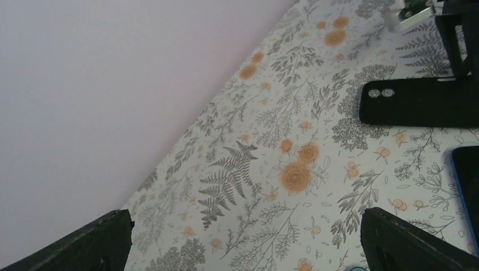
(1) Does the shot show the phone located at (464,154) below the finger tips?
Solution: No.
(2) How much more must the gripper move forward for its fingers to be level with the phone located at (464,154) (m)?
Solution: The phone located at (464,154) is 0.165 m ahead.
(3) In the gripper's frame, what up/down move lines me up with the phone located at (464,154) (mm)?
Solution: Move 62 mm down.
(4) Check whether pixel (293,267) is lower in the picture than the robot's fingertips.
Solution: Yes.
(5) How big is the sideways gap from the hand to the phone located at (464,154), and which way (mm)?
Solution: Best guess: 244 mm to the right.
